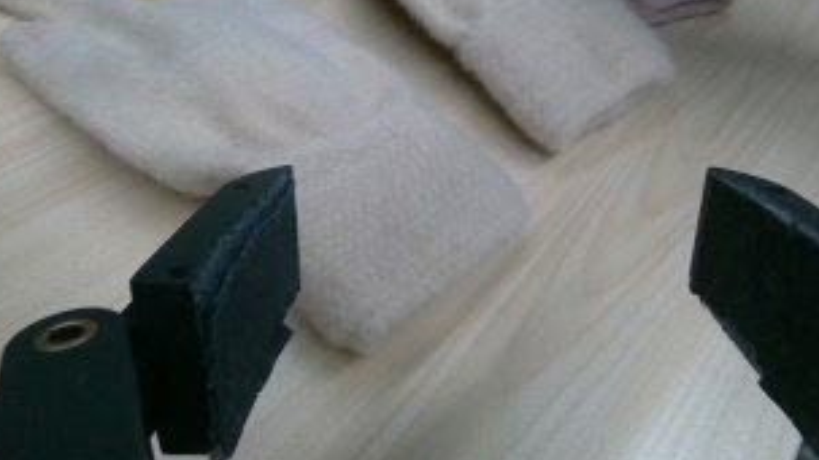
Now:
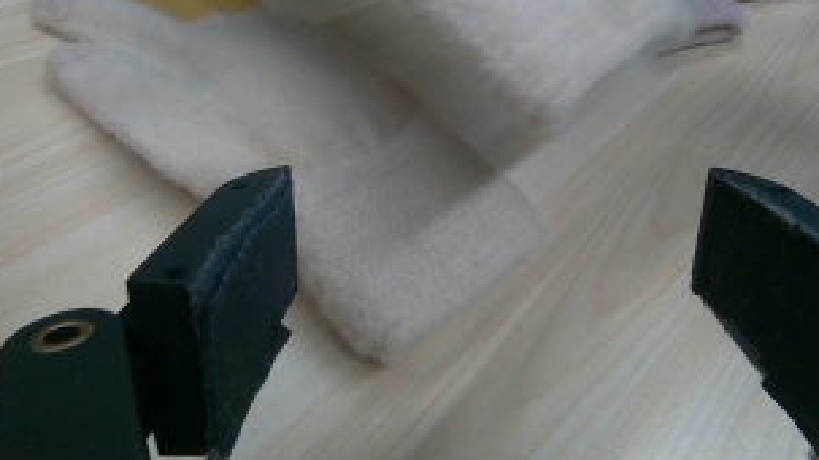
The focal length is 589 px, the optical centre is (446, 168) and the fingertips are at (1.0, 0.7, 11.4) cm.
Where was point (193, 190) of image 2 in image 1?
[154, 175]
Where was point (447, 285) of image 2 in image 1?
[425, 270]
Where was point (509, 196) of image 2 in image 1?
[491, 175]
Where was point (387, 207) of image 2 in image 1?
[362, 189]
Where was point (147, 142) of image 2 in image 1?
[104, 124]
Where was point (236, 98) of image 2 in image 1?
[200, 78]
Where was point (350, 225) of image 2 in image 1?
[322, 209]
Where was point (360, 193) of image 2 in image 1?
[333, 175]
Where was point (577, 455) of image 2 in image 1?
[563, 444]
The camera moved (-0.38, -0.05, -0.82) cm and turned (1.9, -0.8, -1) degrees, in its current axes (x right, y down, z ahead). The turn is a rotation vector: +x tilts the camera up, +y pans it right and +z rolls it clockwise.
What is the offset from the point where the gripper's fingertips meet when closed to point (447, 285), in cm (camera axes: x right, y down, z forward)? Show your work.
Same point in image 1: (425, 270)
Lens distortion: small
Without the rotation = (425, 270) rotated by (-1.9, 0.8, 1) degrees = (431, 290)
Parallax in x = 431 - 447 = -16 px
Pixels from centre = 431 - 446 = -15 px
Depth = (focal length × move right - pixels from centre × move ahead) / parallax = (589 × (-0.38) - (-15) × (-0.82)) / (-16) = (-223.82 - 12.3) / (-16) = -236.12 / (-16) = 14.8 cm
Right of the camera = (x - centre x) × depth / focal length = (447 - 446) × 14.8 / 589 = 0.0 cm
Down from the camera = (y - centre y) × depth / focal length = (285 - 168) × 14.8 / 589 = 2.9 cm
From the fingertips = (right, down, depth) - fingertips = (0.0, 2.9, 14.8) - (1.0, 0.7, 11.4) = (-1.0, 2.2, 3.4) cm
Between the fingers? no
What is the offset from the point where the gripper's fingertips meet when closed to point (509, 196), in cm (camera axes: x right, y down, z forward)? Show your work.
Same point in image 1: (491, 175)
Lens distortion: small
Without the rotation = (491, 175) rotated by (-1.9, 0.8, 1) degrees = (499, 195)
Parallax in x = 499 - 509 = -10 px
Pixels from centre = 499 - 446 = 53 px
Depth = (focal length × move right - pixels from centre × move ahead) / parallax = (589 × (-0.38) - 53 × (-0.82)) / (-10) = (-223.82 - (-43.46)) / (-10) = -180.36 / (-10) = 18.0 cm
Right of the camera = (x - centre x) × depth / focal length = (509 - 446) × 18.0 / 589 = 1.9 cm
Down from the camera = (y - centre y) × depth / focal length = (196 - 168) × 18.0 / 589 = 0.9 cm
From the fingertips = (right, down, depth) - fingertips = (1.9, 0.9, 18.0) - (1.0, 0.7, 11.4) = (0.9, 0.2, 6.6) cm
Between the fingers? no
